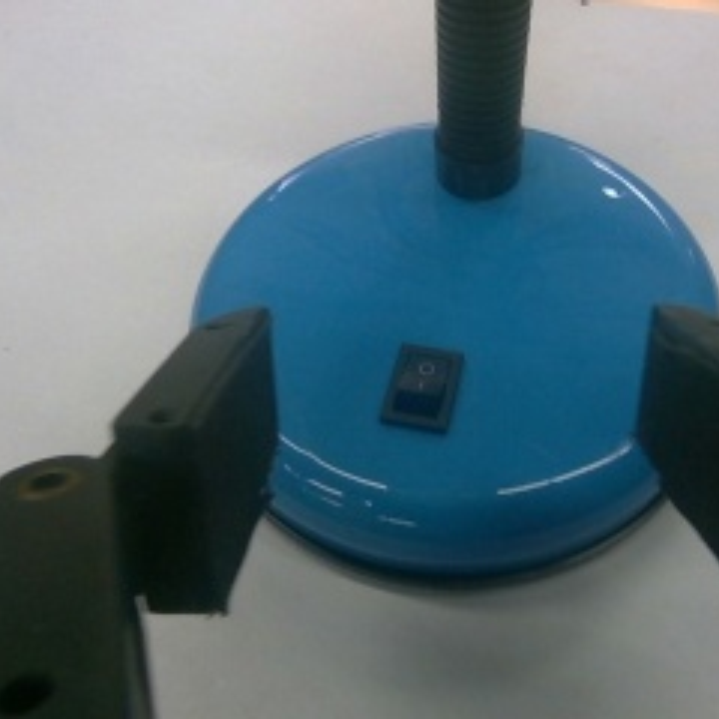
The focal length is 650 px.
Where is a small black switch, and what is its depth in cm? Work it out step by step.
Location: (420, 390)
Endpoints: (392, 381), (453, 394)
Size in the image = sqrt((453 - 392)^2 + (394 - 381)^2) = 62 px
Physical size: about 1.4 cm
Distance from the camera = focal length * physical size / size in the image = 650 * 1.4 / 62 = 14.7 cm
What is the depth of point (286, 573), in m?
0.15
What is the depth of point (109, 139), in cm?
24.8
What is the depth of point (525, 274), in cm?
16.8
